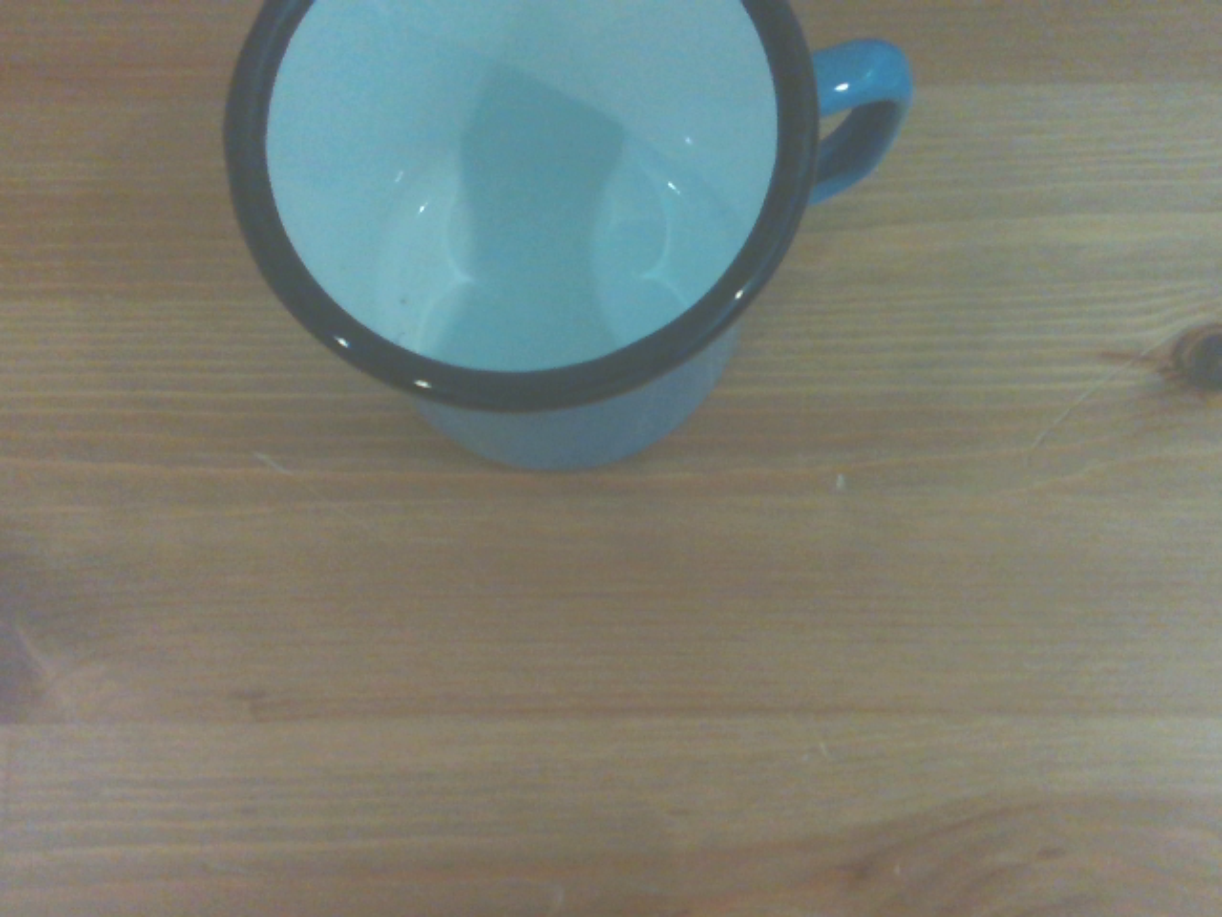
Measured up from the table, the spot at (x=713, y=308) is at 78 millimeters.
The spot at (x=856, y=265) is 0 millimeters above the table.
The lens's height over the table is 241 millimeters.
